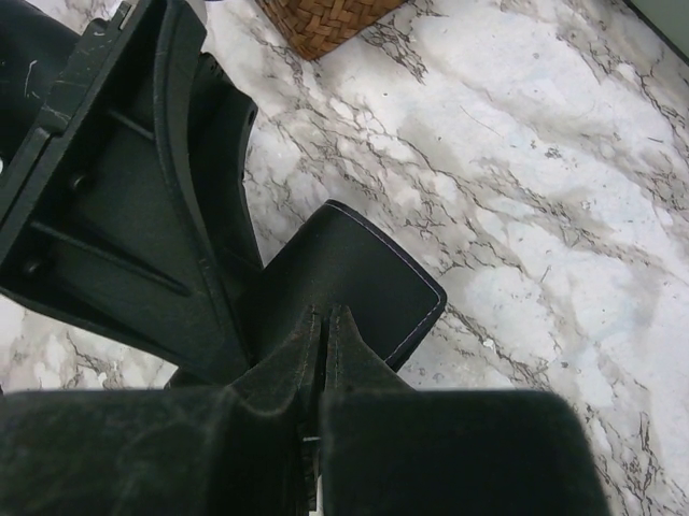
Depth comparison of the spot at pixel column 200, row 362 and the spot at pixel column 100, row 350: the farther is the spot at pixel column 100, row 350.
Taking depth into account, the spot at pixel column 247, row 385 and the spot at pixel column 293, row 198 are 231 millimeters apart.
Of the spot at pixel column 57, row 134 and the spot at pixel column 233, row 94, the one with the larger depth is the spot at pixel column 233, row 94.
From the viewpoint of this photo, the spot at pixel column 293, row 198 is 300 millimeters away.
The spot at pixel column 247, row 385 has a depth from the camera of 81 millimeters.
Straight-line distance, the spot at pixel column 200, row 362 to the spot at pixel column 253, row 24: 299 millimeters.
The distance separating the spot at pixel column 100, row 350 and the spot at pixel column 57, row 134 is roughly 227 millimeters.
